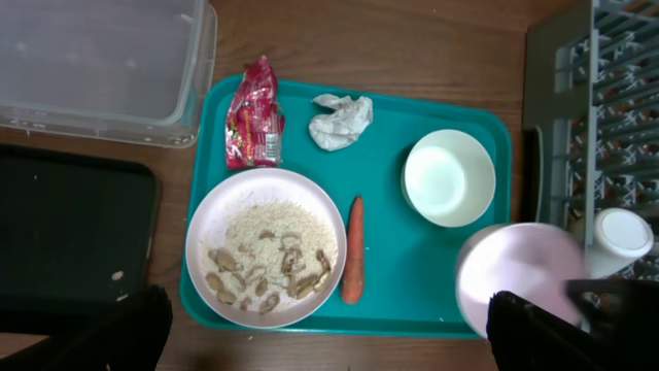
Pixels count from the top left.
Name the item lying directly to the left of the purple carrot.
The carrot is orange; a plate with food scraps is left of it.
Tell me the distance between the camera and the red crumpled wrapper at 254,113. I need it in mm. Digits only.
398
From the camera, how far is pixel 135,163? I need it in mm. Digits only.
373
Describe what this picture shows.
A teal tray on a wooden surface holds a plate of food scraps, a carrot, a red wrapper, a crumpled white tissue and a white bowl, with a blurry pale dish near the gripper, a clear tub and a black tray to the left, and a rack to the right.
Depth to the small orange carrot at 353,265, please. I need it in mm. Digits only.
400
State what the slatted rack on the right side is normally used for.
It is normally used for holding dishes while they drain and dry.
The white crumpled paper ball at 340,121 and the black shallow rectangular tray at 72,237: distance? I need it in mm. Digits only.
333
